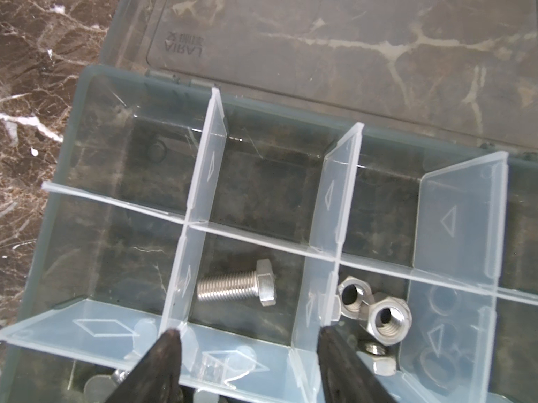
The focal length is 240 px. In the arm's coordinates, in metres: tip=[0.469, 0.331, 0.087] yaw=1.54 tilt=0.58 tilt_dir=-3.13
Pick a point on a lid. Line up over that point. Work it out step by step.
Lid: pixel (350, 54)
Spot straight below the gripper: (252, 298)
Error right in the picture ≈ 0.072 m
Error up in the picture ≈ 0.168 m
Picture right, in the arm's axes = (cos(yaw), sin(yaw)) = (cos(1.54), sin(1.54)) = (0.031, 1.000)
Picture up, in the arm's axes = (-sin(yaw), cos(yaw)) = (-1.000, 0.031)
Move = error right × picture right + error up × picture up = 0.072 × (0.031, 1.000) + 0.168 × (-1.000, 0.031) = (-0.166, 0.077) m
Target = tip + move = (0.469, 0.331) + (-0.166, 0.077) = (0.303, 0.408) m
Distance to move = √((-0.166)² + 0.077²) = 0.183 m
Lined up already (within 0.02 m)? 0.183 ≥ 0.02, so no
